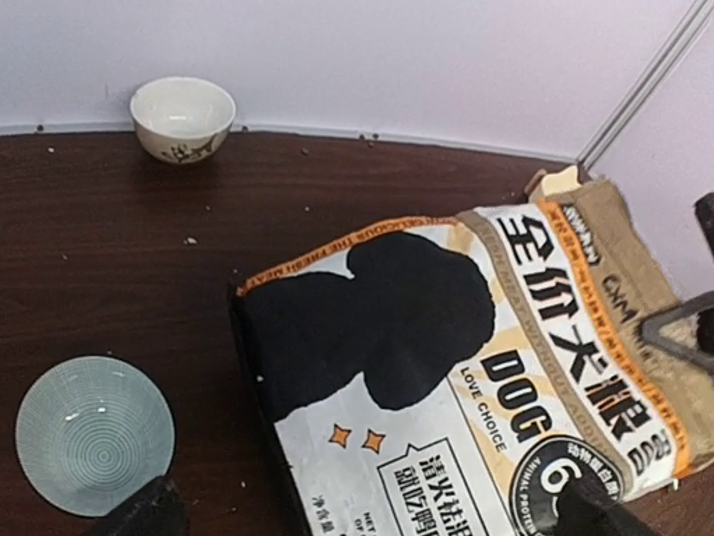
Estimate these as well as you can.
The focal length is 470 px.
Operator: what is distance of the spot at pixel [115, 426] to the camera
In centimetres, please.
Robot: roughly 29.1 cm
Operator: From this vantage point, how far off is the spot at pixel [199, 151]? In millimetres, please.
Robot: roughly 468 mm
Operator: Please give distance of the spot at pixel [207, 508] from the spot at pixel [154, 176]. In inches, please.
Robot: roughly 13.7 in
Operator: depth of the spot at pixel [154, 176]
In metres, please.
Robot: roughly 0.480 m
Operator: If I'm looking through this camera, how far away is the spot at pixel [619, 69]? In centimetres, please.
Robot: roughly 71.0 cm
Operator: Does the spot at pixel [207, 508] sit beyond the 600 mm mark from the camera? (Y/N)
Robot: N
